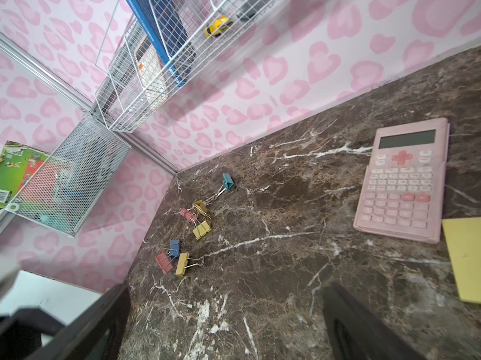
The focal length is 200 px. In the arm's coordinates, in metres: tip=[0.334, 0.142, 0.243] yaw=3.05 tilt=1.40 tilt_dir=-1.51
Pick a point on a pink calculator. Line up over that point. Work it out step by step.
Pink calculator: at (402, 180)
Where the gripper would land: below the image
Offset right in the image ≈ 0.127 m
Offset up in the image ≈ 0.160 m
Image right, in the arm's axes = (cos(yaw), sin(yaw)) = (cos(3.05), sin(3.05)) = (-0.996, 0.091)
Image up, in the arm's axes = (-sin(yaw), cos(yaw)) = (-0.091, -0.996)
Move = offset right × image right + offset up × image up = 0.127 × (-0.996, 0.091) + 0.160 × (-0.091, -0.996) = (-0.141, -0.148) m
New position = tip + move = (0.334, 0.142) + (-0.141, -0.148) = (0.193, -0.006) m
Distance to move = √((-0.141)² + (-0.148)²) = 0.204 m
Lined up before the move (within 0.02 m)? 0.204 ≥ 0.02, so no
